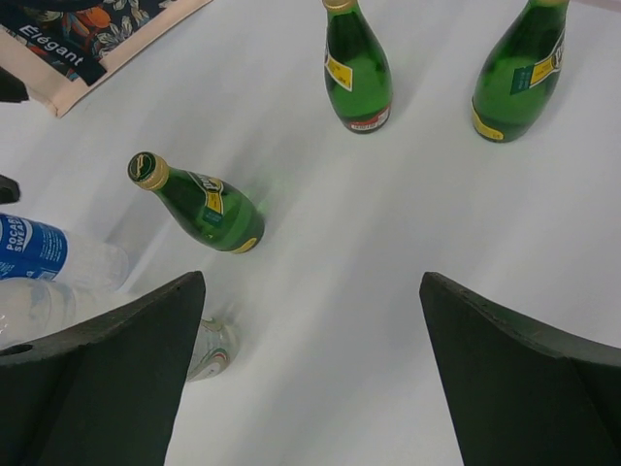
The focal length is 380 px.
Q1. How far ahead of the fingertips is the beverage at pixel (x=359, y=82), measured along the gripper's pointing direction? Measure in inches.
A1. 10.2 in or so.

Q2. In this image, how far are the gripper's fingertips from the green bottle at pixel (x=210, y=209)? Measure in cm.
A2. roughly 22.3 cm

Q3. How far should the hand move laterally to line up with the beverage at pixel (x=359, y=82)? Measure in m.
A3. Just about 0.044 m to the right.

